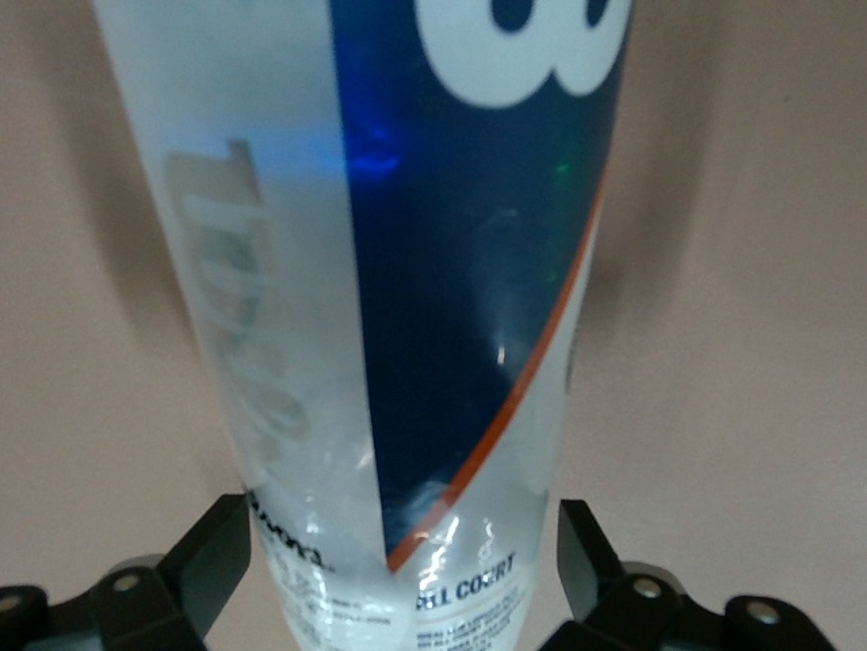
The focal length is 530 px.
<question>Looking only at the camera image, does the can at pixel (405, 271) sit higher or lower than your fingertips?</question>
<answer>higher</answer>
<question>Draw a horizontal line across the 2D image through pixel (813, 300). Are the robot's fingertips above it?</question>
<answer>no</answer>
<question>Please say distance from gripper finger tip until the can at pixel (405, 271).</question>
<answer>12.2 centimetres</answer>
